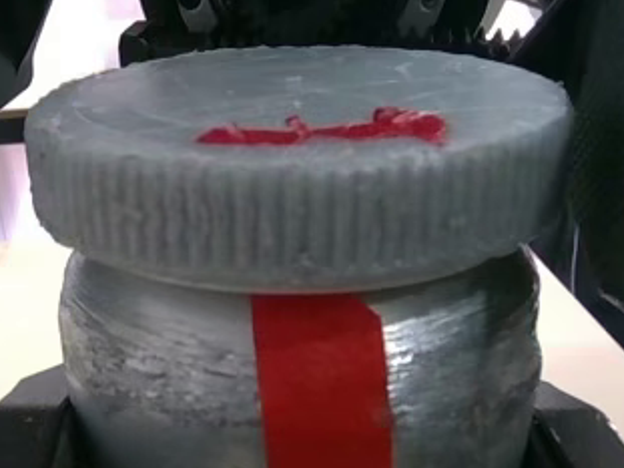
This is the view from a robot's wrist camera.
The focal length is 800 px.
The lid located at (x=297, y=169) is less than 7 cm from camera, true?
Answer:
Yes
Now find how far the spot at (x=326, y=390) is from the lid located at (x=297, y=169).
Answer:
About 1.7 cm apart.
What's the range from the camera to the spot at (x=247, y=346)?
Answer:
It's about 6.1 cm away.
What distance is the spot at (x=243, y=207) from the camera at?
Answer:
Estimated at 5.7 cm.
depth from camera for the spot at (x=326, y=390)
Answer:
It's roughly 6.1 cm from the lens.
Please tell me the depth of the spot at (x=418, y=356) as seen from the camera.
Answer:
6.2 cm, roughly.
